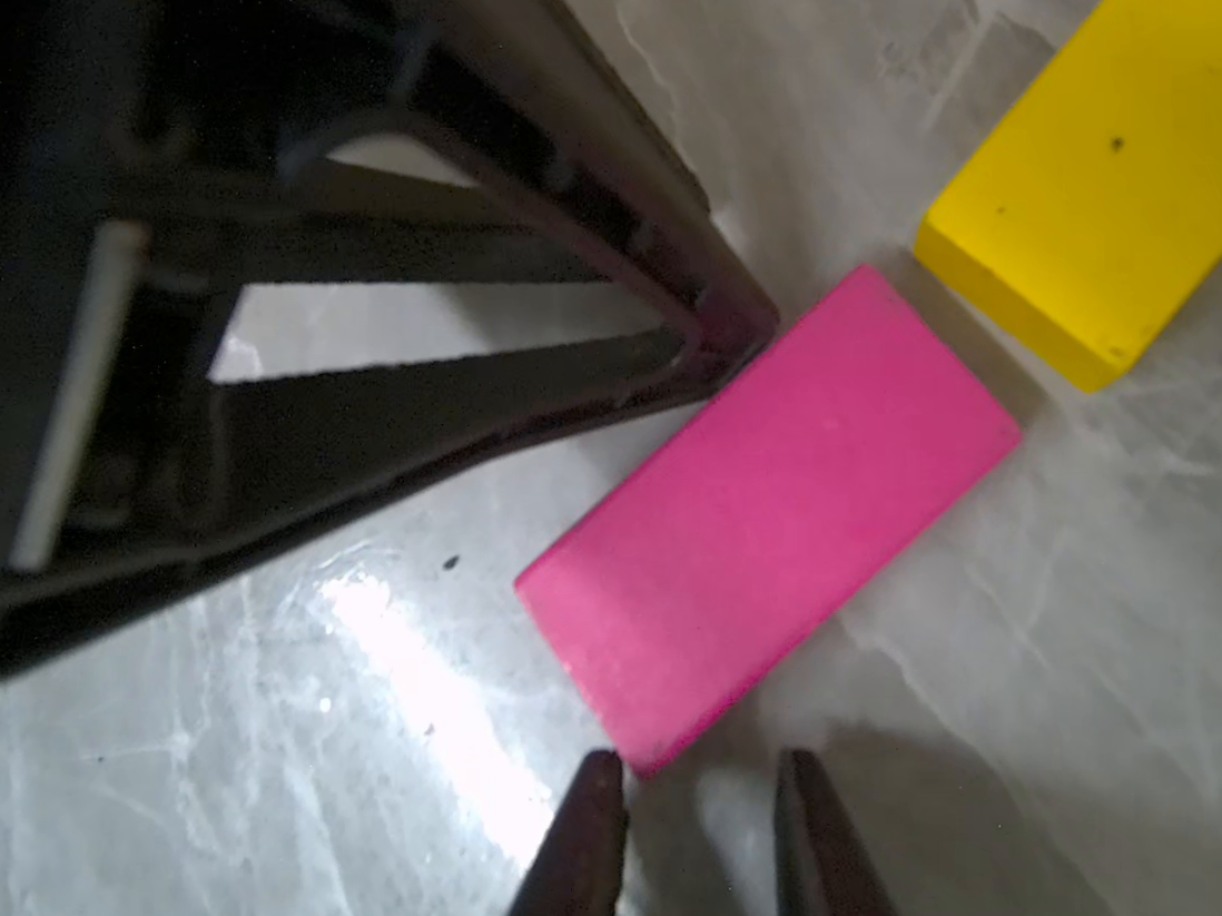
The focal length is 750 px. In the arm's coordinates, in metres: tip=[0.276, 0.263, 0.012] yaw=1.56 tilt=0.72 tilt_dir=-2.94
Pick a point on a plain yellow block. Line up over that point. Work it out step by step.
Plain yellow block: pixel (1141, 154)
Going straight down, the gripper lands at: (710, 785)
Error right in the picture ≈ 0.056 m
Error up in the picture ≈ 0.073 m
Picture right, in the arm's axes = (cos(yaw), sin(yaw)) = (cos(1.56), sin(1.56)) = (0.011, 1.000)
Picture up, in the arm's axes = (-sin(yaw), cos(yaw)) = (-1.000, 0.011)
Move = error right × picture right + error up × picture up = 0.056 × (0.011, 1.000) + 0.073 × (-1.000, 0.011) = (-0.072, 0.057) m
Target = tip + move = (0.276, 0.263) + (-0.072, 0.057) = (0.204, 0.320) m
Distance to move = √((-0.072)² + 0.057²) = 0.092 m
Lined up before moving (within 0.02 m)? 0.092 ≥ 0.02, so no
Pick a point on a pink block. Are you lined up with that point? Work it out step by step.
Pink block: pixel (851, 436)
Going straight down, the gripper lands at: (710, 785)
Error right in the picture ≈ 0.021 m
Error up in the picture ≈ 0.041 m
Picture right, in the arm's axes = (cos(yaw), sin(yaw)) = (cos(1.56), sin(1.56)) = (0.011, 1.000)
Picture up, in the arm's axes = (-sin(yaw), cos(yaw)) = (-1.000, 0.011)
Move = error right × picture right + error up × picture up = 0.021 × (0.011, 1.000) + 0.041 × (-1.000, 0.011) = (-0.041, 0.021) m
Target = tip + move = (0.276, 0.263) + (-0.041, 0.021) = (0.235, 0.284) m
Distance to move = √((-0.041)² + 0.021²) = 0.046 m
Lined up (within 0.02 m)? 0.046 ≥ 0.02, so no
